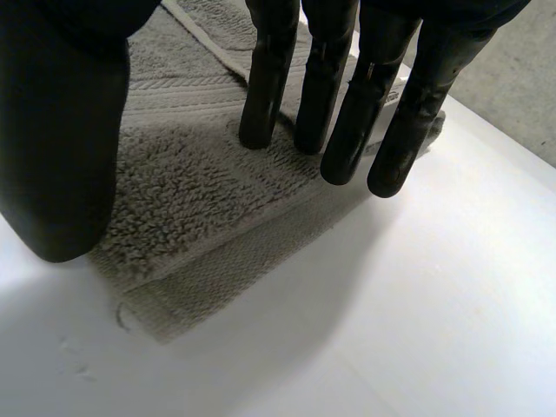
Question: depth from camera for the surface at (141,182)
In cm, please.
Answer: Roughly 11.1 cm from the viewpoint.

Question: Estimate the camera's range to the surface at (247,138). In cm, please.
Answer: Looks like 15.0 cm.

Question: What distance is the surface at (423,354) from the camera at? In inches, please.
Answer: 4.6 in, roughly.

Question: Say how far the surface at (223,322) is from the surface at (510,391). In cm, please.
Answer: Somewhere around 10.7 cm.

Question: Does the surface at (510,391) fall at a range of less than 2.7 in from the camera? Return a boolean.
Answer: False

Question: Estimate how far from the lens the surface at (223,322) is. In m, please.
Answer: Estimated at 0.093 m.

